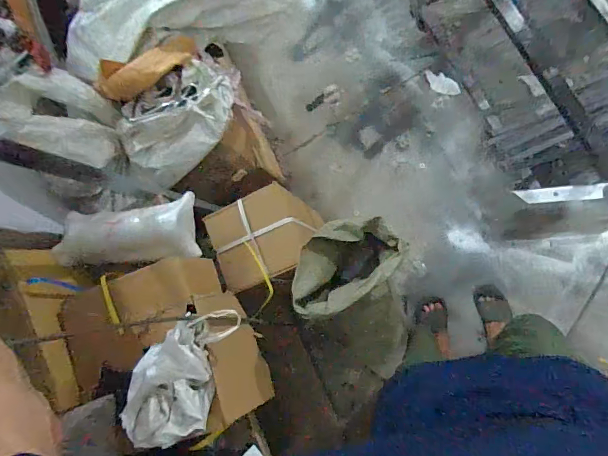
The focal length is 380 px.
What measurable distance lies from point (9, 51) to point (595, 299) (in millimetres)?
2136

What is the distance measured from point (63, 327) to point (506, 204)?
1373 millimetres

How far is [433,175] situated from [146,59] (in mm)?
1055

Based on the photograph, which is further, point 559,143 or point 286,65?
point 286,65

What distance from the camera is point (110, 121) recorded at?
3.959ft

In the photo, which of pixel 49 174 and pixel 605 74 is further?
pixel 605 74

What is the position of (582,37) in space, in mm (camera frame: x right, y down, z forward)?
(982, -668, 1355)

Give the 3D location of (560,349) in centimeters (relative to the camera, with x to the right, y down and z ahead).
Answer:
(55.2, 26.2, 79.1)

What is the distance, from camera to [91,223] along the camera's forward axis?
1.087 meters

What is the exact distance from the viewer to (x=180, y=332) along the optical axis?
0.719 meters

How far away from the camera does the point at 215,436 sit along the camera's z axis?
2.616ft

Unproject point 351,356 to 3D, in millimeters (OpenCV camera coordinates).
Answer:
(133, 357, 1039)

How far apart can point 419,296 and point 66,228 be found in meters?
1.166

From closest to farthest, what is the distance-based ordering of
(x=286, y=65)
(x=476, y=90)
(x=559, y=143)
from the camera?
(x=559, y=143)
(x=476, y=90)
(x=286, y=65)

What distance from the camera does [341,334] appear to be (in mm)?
1024

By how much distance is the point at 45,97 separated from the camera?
3.384 ft

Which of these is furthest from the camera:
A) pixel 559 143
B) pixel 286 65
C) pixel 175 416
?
pixel 286 65

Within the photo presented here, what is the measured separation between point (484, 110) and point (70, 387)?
1478 millimetres

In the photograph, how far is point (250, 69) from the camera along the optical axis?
172.6 cm

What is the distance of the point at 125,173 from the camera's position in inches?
46.47

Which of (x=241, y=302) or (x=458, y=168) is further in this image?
(x=458, y=168)

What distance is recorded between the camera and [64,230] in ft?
3.352

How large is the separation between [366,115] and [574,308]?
105.4cm
